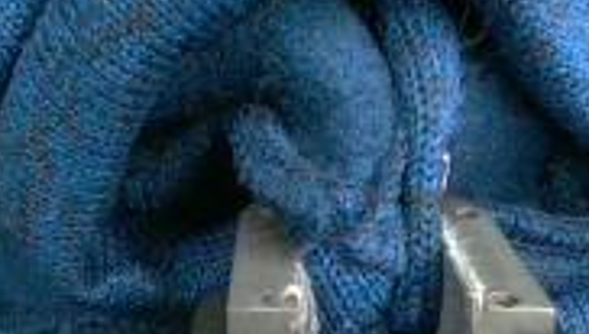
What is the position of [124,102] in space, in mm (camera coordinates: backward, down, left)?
(-80, -7, 19)

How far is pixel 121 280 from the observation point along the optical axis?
0.307 ft

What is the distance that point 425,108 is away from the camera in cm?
8.9

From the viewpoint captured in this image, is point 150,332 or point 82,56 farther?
point 150,332

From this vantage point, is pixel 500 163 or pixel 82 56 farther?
pixel 500 163

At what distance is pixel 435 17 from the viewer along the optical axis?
0.292ft

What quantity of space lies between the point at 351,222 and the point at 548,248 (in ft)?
0.108

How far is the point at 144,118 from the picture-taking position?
8.3 cm

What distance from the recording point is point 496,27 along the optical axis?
0.285 ft

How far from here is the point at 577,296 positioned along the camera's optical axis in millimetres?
100

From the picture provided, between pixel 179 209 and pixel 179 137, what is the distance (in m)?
0.010

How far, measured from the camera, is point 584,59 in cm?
8.6

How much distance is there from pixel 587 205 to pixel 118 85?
70mm

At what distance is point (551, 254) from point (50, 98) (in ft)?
0.235

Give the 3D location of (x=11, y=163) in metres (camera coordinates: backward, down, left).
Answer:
(-0.085, 0.000, 0.034)

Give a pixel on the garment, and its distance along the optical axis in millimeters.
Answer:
(292, 63), 87 millimeters

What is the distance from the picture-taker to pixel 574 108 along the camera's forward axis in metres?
0.088
